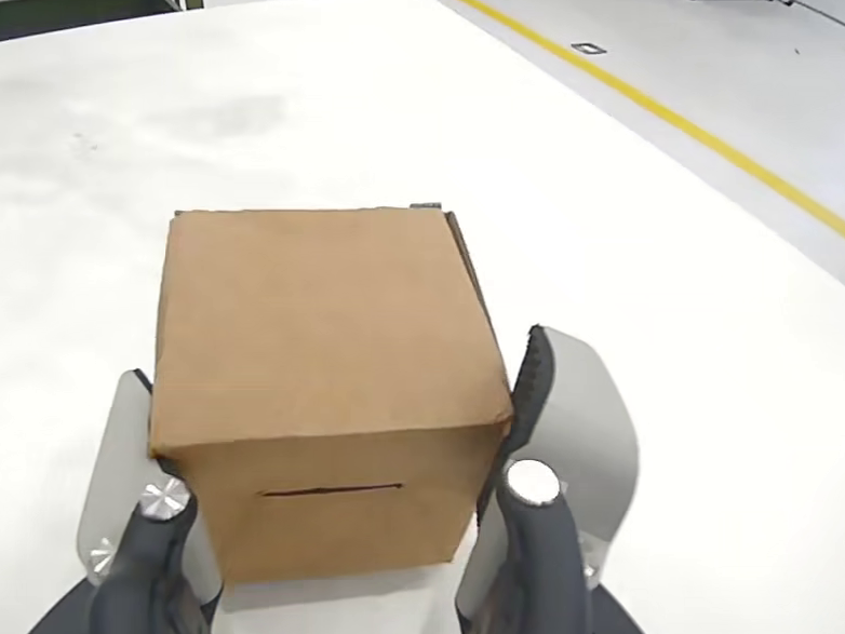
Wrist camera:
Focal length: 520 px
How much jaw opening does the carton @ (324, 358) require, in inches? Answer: 2.9 in wide.
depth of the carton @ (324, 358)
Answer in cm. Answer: Depth: 11.3 cm.
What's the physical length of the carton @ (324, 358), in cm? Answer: Estimated 10.4 cm.
